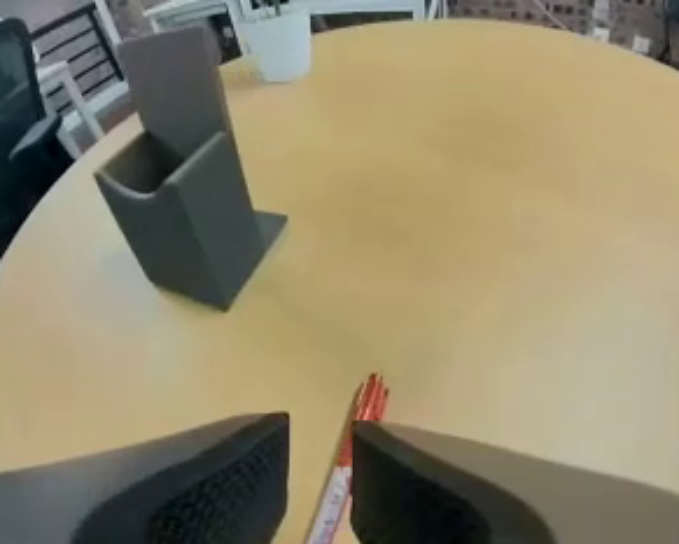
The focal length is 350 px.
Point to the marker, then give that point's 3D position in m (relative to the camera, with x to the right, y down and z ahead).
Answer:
(325,528), at (-0.006, 0.117, 0.142)

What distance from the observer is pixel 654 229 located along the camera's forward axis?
21.2 cm

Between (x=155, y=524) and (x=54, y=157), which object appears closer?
(x=155, y=524)

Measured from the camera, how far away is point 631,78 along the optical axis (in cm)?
36.5

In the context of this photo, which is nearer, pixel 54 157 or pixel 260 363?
pixel 260 363

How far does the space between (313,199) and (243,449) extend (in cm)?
23.0

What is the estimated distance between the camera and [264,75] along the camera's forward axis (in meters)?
0.479

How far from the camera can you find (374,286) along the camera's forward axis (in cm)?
22.4

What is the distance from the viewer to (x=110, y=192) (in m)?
0.192

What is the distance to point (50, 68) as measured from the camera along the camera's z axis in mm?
1228

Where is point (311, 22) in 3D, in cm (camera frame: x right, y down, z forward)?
(-17.4, -162.2, 197.9)

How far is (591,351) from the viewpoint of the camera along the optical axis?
0.563ft

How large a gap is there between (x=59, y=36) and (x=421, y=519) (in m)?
4.219

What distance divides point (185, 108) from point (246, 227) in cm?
8.4

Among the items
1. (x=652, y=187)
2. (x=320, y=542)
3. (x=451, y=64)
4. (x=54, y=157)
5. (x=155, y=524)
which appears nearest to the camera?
(x=155, y=524)

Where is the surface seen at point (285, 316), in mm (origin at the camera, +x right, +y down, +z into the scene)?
(-34, 28, 219)

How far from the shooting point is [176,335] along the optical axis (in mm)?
222

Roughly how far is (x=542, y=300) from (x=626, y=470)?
0.340 ft
